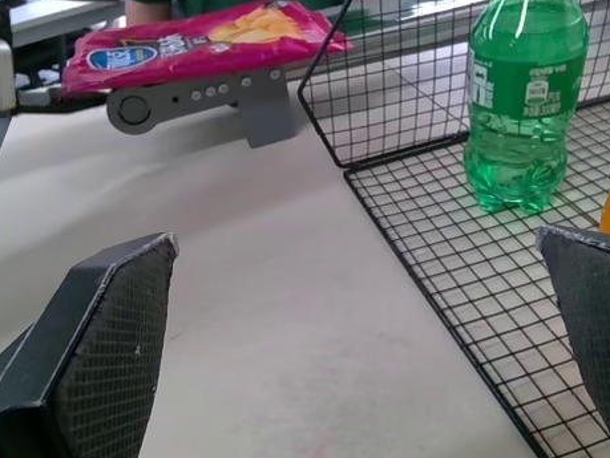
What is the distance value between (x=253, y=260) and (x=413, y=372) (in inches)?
5.11

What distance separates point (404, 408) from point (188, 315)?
0.446 ft

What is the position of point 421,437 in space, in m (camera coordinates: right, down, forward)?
(0.051, 0.091, 0.229)

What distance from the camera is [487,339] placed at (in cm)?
26.4

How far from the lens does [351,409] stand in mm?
245

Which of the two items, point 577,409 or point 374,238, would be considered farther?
point 374,238

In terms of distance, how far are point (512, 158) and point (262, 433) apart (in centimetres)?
22.3

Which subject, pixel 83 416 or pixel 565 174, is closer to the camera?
pixel 83 416

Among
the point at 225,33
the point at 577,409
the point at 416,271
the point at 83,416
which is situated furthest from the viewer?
the point at 225,33

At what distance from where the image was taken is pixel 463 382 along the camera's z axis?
0.247 meters

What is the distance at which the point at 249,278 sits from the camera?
32.6 cm

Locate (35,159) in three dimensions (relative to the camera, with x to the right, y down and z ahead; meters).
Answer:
(-0.259, -0.067, 0.502)

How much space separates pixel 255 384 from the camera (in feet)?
0.866

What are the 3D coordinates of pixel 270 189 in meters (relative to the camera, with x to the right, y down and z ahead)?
(-0.027, -0.031, 0.407)

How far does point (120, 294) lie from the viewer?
0.076 m

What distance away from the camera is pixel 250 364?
27.4 cm

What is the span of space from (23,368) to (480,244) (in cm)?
29.9

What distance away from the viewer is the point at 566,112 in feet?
0.993

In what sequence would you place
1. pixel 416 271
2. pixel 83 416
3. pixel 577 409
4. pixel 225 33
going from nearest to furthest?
1. pixel 83 416
2. pixel 577 409
3. pixel 416 271
4. pixel 225 33

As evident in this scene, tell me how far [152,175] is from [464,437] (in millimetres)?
329

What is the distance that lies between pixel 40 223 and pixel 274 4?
0.286m

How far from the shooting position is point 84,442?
63 millimetres

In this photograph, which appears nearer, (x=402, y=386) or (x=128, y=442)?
(x=128, y=442)
